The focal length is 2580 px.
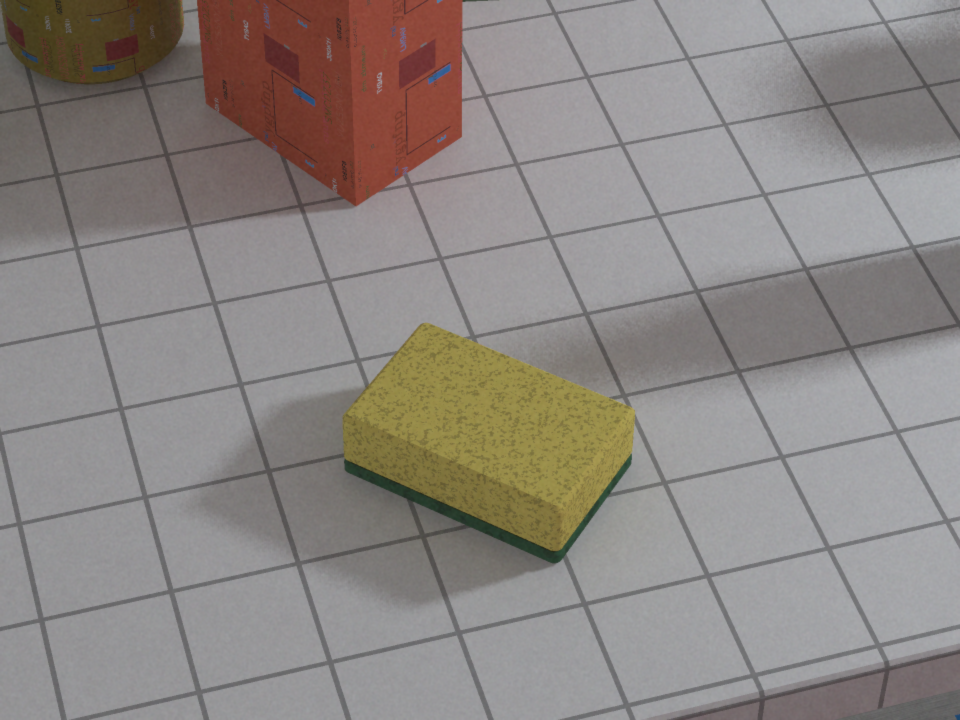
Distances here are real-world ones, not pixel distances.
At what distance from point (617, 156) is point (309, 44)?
0.149m

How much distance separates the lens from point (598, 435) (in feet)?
3.119

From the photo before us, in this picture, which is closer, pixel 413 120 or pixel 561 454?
pixel 561 454

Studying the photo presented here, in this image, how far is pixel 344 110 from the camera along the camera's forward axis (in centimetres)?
104.9

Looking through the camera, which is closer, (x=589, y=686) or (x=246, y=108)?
(x=589, y=686)

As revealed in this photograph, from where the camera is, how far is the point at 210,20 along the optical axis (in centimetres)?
108.9

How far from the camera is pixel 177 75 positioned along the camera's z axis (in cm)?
114.3

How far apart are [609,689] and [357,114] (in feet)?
0.902

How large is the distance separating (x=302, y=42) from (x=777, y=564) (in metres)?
0.289

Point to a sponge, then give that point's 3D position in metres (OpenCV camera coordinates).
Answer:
[489, 441], at (0.003, 0.030, 0.948)

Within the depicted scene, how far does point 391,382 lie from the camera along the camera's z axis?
38.15 inches

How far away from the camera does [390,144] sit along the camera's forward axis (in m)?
1.077

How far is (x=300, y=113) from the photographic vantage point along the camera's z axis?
107.5 cm

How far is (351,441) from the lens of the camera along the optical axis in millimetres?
963

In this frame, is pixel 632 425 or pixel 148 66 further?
pixel 148 66

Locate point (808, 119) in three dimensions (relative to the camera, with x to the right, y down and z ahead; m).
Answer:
(0.143, -0.105, 1.126)

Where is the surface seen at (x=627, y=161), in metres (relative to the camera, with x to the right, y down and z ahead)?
(0.063, -0.085, 1.105)

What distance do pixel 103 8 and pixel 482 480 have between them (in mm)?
302
